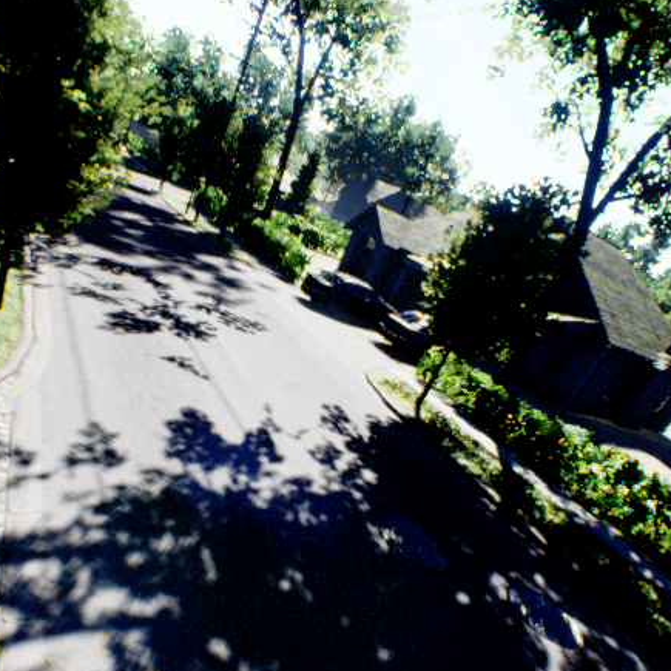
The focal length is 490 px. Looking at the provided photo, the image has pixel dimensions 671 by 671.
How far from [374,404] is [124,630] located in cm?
959

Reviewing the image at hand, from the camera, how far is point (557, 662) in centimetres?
654

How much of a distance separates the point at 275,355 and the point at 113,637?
31.7 ft

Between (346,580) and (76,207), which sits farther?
(76,207)

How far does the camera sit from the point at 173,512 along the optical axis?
5.82 meters

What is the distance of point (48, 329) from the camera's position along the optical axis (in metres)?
9.05

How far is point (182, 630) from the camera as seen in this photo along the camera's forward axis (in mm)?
4357

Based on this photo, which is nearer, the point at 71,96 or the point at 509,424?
the point at 71,96

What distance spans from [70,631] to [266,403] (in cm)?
652

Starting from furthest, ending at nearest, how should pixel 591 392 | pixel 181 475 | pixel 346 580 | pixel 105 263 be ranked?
pixel 591 392, pixel 105 263, pixel 181 475, pixel 346 580

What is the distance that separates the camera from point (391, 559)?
23.0ft

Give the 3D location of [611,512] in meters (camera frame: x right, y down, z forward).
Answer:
(6.90, 4.56, 13.04)

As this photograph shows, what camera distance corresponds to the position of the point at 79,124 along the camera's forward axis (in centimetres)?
774

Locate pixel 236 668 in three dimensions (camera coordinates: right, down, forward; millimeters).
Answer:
(-922, 3125, 4253)

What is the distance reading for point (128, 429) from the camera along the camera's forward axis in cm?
707

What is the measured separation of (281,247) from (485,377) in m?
14.5

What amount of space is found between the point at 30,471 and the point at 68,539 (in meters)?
1.17

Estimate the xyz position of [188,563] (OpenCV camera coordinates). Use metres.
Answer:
(-1.65, 2.57, 5.16)

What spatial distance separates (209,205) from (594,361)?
27019mm

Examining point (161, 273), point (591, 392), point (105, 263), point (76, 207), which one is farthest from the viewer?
point (591, 392)

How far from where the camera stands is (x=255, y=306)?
17566 mm

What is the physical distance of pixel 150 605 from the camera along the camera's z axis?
444cm

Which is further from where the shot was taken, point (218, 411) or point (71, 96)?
point (218, 411)
